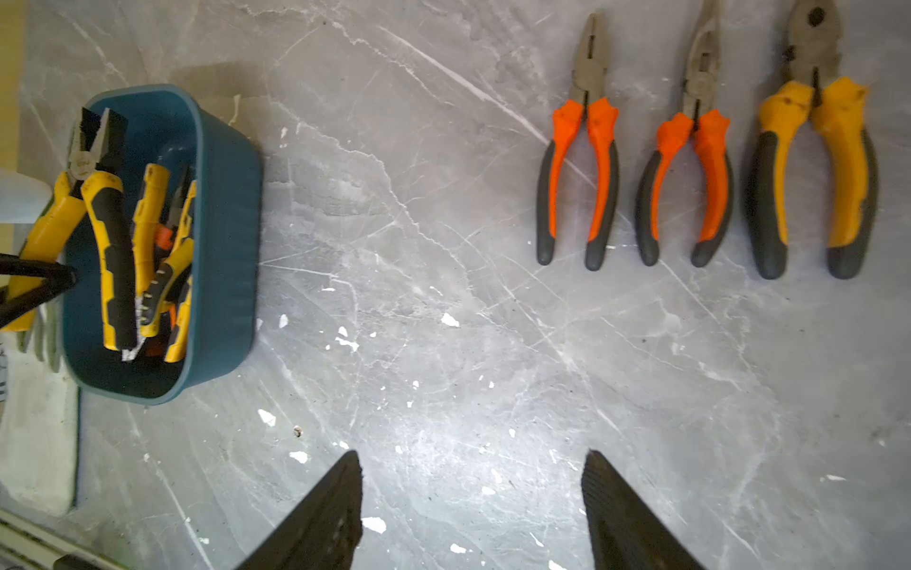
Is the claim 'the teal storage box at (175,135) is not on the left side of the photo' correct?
no

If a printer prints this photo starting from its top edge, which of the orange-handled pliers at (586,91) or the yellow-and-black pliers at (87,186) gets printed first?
the orange-handled pliers

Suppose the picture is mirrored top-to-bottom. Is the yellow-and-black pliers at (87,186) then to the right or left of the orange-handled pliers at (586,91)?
left

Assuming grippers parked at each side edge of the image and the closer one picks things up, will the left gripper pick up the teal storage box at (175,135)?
yes

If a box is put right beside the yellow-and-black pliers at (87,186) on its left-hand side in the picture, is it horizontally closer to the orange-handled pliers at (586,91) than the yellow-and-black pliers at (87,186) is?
no

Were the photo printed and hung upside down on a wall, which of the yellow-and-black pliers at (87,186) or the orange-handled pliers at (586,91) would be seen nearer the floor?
the orange-handled pliers

